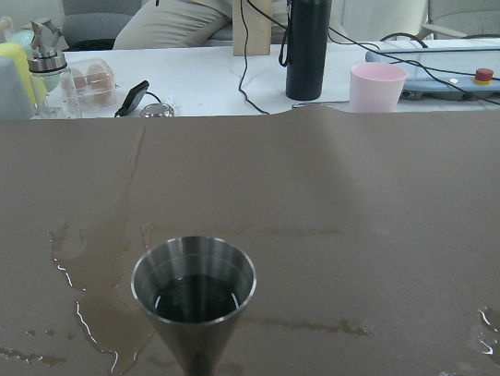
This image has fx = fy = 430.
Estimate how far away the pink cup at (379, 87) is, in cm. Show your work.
Actual size ≈ 6.7 cm
Edges: (351, 86), (401, 89)
Apparent size = √((401 − 351)² + (89 − 86)²) = 50 px
Depth = focal length × actual size / apparent size = 430 × 6.7 / 50 = 57.6 cm
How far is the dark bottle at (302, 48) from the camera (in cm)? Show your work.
Actual size ≈ 6.9 cm
Edges: (287, 47), (325, 51)
Apparent size = √((325 − 287)² + (51 − 47)²) = 38 px
Depth = focal length × actual size / apparent size = 430 × 6.9 / 38 = 78.1 cm
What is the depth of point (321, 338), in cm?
27.7
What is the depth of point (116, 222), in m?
0.387
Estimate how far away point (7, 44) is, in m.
0.656
